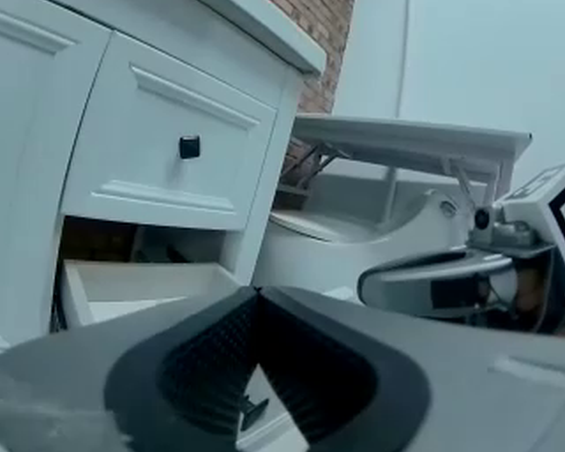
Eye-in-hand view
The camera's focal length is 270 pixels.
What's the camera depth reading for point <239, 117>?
37.7cm
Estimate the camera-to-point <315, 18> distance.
102.4cm
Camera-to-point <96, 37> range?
19.5cm
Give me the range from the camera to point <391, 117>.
117.1cm
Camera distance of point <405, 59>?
108.7cm
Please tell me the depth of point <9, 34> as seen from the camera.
13.2cm
